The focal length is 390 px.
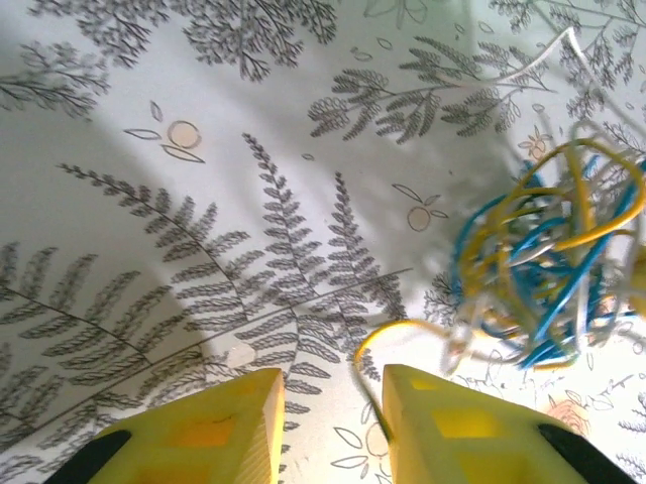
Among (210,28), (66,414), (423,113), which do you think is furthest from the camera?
(423,113)

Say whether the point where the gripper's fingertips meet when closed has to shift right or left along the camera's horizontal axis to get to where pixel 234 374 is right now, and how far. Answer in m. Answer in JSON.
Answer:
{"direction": "left", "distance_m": 0.025}

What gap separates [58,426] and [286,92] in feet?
0.32

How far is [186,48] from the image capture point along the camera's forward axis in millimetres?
102

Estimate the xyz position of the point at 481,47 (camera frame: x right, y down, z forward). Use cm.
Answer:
(5.8, -7.2, 14.5)

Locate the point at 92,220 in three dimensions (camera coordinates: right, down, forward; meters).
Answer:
(-0.054, -0.005, 0.090)

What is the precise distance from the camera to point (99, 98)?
0.305 ft

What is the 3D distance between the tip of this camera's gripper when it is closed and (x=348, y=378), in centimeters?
1.8

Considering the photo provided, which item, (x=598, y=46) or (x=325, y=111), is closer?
(x=325, y=111)

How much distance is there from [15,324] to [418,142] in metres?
0.12

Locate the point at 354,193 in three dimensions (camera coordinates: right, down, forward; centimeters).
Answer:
(0.8, -1.5, 11.8)

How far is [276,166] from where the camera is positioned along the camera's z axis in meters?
0.11

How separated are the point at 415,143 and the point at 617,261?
0.10m

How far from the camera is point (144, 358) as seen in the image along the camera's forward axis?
9.1cm

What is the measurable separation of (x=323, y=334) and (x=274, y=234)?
31mm

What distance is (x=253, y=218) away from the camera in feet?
0.34

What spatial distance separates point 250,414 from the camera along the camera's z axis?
0.07m

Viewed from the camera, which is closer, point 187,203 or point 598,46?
point 187,203

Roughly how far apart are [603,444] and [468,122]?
133 millimetres

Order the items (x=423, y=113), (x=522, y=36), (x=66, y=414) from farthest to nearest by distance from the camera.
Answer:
1. (x=522, y=36)
2. (x=423, y=113)
3. (x=66, y=414)

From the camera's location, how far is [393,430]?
0.08 m

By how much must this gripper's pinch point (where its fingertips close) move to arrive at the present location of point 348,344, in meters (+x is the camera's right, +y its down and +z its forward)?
(0.005, -0.005, 0.018)

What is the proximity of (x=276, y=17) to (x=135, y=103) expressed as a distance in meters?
0.05

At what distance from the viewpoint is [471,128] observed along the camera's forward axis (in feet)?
0.46

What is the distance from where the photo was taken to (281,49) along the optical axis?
11.3 centimetres

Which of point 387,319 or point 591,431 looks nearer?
point 387,319

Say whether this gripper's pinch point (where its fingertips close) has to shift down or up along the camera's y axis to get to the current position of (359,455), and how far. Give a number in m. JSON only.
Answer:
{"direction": "down", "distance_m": 0.026}
